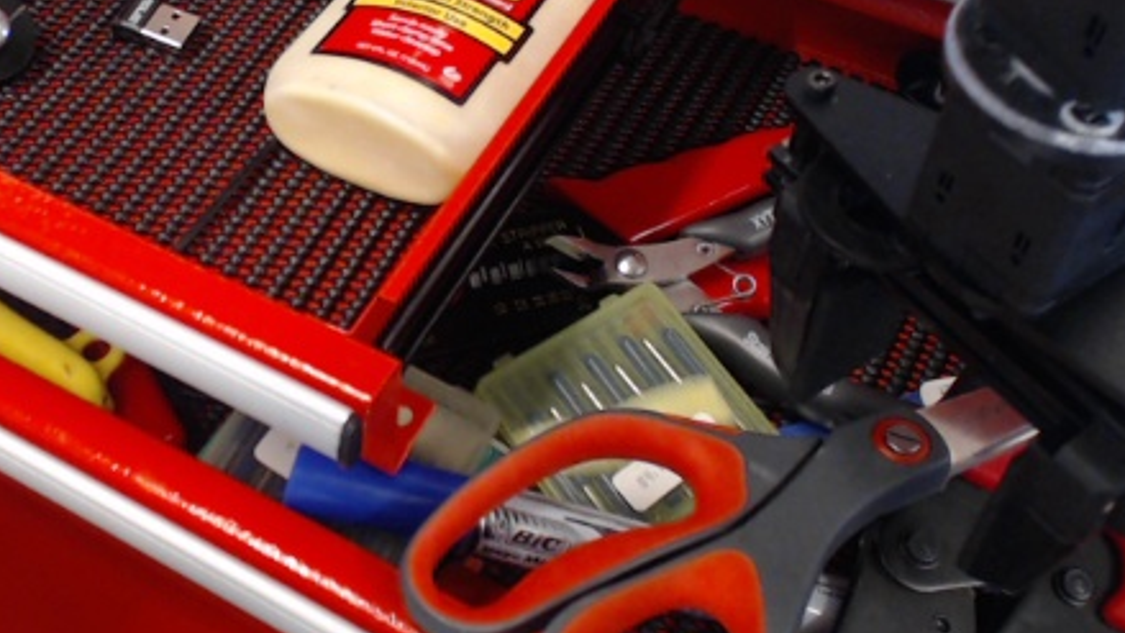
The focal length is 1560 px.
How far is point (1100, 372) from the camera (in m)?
0.251
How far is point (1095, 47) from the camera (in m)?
0.219
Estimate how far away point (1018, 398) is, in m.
0.277
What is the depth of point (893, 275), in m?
0.294
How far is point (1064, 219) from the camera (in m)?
0.239
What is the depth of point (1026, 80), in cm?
23.4
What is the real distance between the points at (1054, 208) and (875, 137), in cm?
4.9
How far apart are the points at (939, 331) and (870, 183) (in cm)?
3.3
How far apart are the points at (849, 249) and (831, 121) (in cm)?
2.9
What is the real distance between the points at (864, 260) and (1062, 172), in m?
0.067
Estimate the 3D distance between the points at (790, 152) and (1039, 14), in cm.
8.5
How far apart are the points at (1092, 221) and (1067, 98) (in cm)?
2.5
